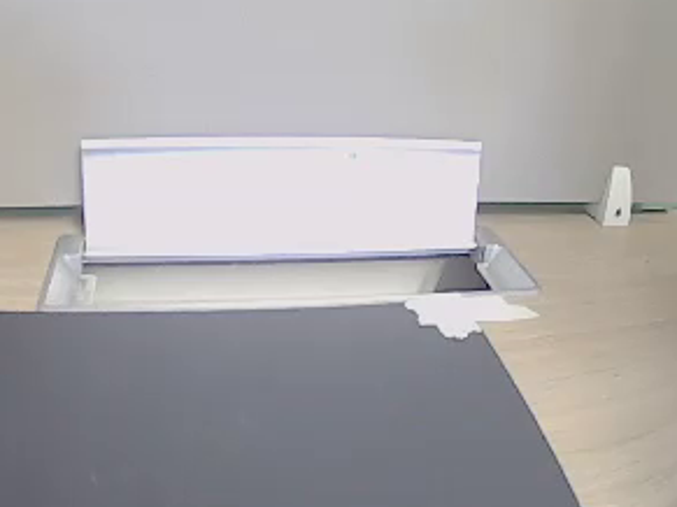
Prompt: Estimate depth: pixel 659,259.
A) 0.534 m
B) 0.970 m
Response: A)

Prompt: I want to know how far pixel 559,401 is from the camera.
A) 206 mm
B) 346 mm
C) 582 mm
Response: B)

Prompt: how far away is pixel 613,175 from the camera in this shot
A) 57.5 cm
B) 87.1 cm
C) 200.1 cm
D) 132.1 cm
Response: A)

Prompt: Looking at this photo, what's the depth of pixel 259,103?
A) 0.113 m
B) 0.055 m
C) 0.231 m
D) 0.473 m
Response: D)

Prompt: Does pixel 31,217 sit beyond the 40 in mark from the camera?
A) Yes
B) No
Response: B)

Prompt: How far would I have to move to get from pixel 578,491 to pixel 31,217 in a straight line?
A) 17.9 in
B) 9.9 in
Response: A)

